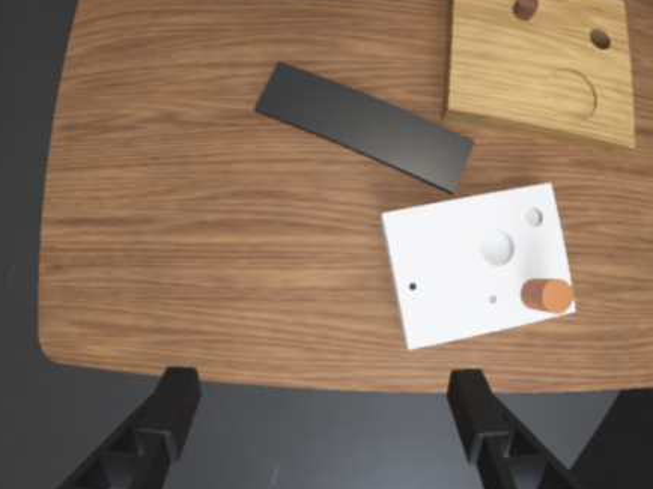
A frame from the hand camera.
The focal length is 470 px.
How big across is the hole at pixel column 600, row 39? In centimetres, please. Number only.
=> 1.6
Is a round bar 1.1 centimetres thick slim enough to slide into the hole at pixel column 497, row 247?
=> Yes
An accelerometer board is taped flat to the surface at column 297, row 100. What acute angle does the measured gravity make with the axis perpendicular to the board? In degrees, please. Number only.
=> 0
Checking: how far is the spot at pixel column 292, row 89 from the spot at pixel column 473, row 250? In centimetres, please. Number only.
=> 14.0
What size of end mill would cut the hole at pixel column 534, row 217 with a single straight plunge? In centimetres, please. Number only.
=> 1.1
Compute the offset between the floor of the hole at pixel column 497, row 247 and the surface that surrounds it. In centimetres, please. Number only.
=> 1.0
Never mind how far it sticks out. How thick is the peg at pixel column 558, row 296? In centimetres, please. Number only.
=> 1.7
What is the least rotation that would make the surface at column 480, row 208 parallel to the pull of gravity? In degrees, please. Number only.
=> 90
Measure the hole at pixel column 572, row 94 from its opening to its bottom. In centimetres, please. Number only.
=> 0.3
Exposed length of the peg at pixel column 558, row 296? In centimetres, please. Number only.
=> 3.2
